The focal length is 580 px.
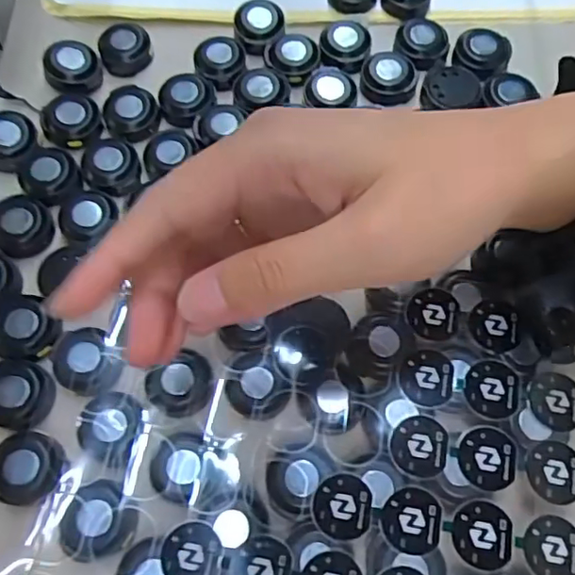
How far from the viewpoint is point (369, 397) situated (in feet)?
0.81

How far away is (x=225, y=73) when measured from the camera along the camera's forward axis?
318 millimetres

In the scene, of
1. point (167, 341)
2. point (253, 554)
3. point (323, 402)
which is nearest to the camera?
point (167, 341)

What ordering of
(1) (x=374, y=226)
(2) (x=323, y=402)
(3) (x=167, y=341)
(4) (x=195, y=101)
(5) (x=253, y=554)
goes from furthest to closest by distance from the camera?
(4) (x=195, y=101), (2) (x=323, y=402), (5) (x=253, y=554), (3) (x=167, y=341), (1) (x=374, y=226)

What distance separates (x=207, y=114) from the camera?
306 mm

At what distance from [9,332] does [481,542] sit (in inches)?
8.52

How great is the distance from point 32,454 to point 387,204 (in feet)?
0.59

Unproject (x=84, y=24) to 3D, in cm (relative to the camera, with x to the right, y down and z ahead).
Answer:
(-11.9, -15.4, 33.9)

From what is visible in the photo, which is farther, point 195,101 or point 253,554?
point 195,101

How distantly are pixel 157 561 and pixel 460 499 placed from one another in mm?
121

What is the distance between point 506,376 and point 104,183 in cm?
21.1

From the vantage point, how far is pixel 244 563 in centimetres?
22.2

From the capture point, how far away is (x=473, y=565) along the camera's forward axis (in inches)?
8.68

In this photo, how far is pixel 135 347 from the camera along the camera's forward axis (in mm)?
189

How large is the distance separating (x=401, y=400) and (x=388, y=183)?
0.384ft

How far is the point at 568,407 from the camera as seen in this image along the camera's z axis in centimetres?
24.2

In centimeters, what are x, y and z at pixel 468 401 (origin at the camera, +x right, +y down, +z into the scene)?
(7.7, 4.8, 24.4)

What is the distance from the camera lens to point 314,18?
34.2 centimetres

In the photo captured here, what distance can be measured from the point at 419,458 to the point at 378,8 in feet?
0.84

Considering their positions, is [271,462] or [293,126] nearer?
[293,126]

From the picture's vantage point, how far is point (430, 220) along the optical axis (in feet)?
0.53

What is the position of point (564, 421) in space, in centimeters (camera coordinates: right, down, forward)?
(11.5, 5.6, 24.0)

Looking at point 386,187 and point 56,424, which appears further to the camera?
point 56,424
